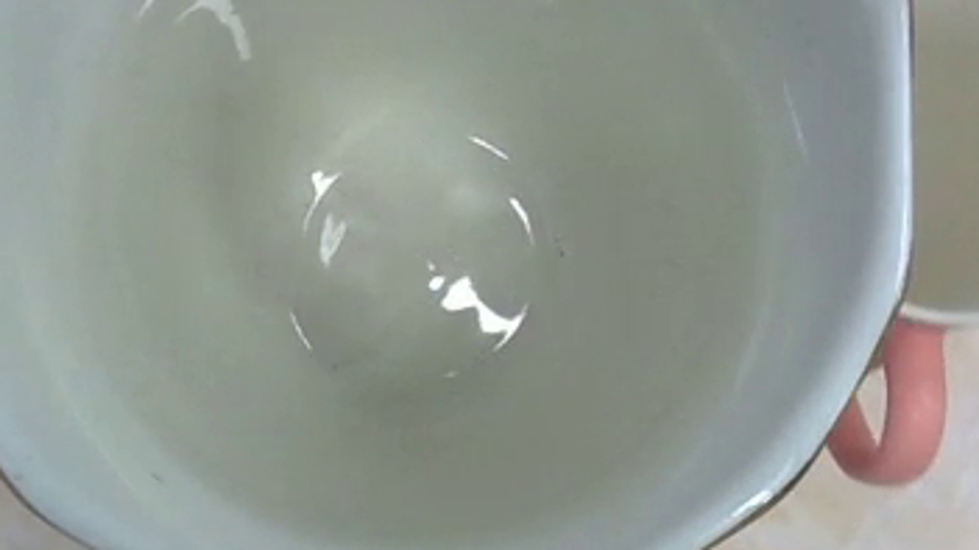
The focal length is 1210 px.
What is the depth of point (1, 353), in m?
0.099
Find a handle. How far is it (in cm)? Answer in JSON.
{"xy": [885, 462], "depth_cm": 27.7}
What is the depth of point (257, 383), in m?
0.120
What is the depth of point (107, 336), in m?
0.109
